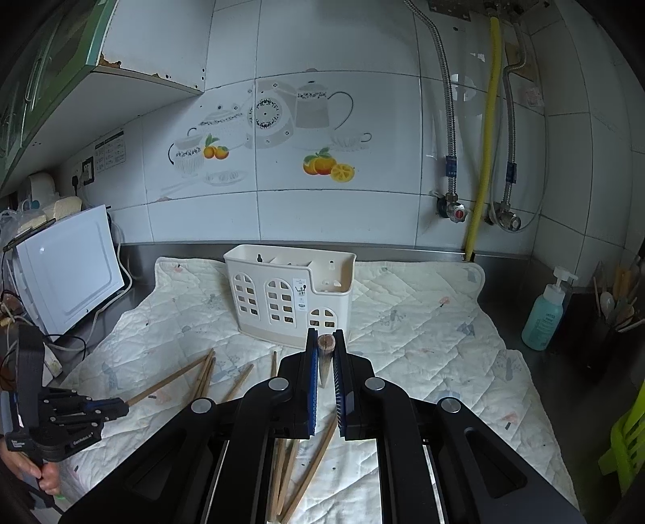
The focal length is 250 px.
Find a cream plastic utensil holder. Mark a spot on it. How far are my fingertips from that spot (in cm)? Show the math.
Where the fingertips would meet: at (323, 342), depth ≈ 12.9 cm
Cream plastic utensil holder: at (285, 292), depth ≈ 34.3 cm
Ahead = object depth - fingertip depth = 34.3 - 12.9 = 21.4 cm
Right of the fingertips ≈ -5.1 cm
Down from the fingertips ≈ -1.2 cm
Total distance = √(ahead² + right² + down²) = √(21.4² + (-5.1)² + (-1.2)²) = 22.0 cm
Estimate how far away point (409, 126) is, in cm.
39.3
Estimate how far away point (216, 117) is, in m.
0.419
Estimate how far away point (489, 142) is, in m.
0.330
